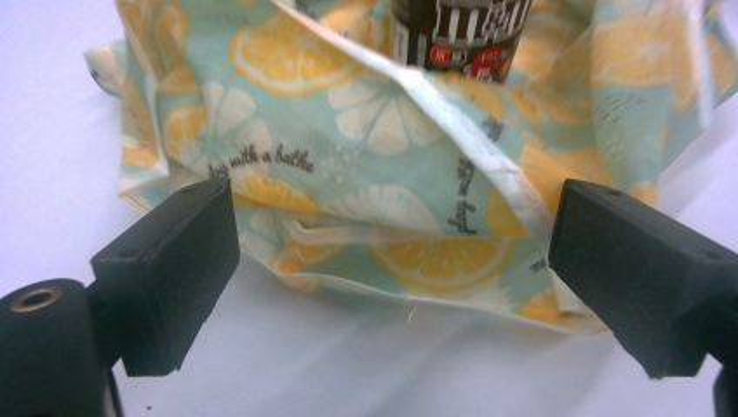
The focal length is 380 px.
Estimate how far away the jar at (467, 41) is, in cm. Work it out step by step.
Actual size: about 5.6 cm
Edge pixels: (394, 41), (517, 41)
Size in pixels = 517 - 394 = 123 px
Depth = focal length * actual size / size in pixels = 380 * 5.6 / 123 = 17.3 cm
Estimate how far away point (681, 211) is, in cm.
15.8
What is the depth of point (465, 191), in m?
0.108
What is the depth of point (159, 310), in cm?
6.6
